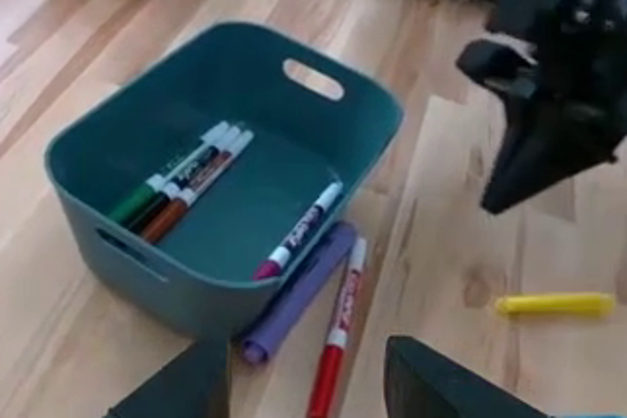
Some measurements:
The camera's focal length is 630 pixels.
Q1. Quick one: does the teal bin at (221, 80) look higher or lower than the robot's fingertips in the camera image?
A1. In the camera image, the teal bin at (221, 80) appears higher than the robot's fingertips.

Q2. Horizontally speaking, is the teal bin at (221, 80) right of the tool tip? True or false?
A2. False.

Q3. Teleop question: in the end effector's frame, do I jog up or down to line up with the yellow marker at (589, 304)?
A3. It's down in the gripper's frame.

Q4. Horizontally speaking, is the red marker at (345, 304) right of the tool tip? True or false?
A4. True.

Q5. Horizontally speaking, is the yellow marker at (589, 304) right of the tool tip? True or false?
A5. True.

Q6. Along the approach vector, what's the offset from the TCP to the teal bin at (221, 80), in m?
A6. Still 0.369 meters.

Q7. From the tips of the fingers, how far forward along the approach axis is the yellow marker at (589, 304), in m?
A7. About 0.291 meters, forward only.

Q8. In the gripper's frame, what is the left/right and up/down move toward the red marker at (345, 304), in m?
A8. The gripper should go 0.041 meters to the right and 0.104 meters down.

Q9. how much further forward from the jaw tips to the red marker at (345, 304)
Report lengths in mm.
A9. 259 millimeters more.

